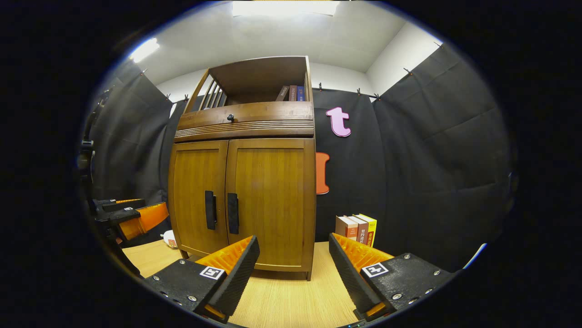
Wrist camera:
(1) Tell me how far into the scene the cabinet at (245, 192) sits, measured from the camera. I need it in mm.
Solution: 443 millimetres
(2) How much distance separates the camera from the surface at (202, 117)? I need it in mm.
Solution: 485 millimetres
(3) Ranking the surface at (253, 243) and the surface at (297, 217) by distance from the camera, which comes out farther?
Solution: the surface at (297, 217)
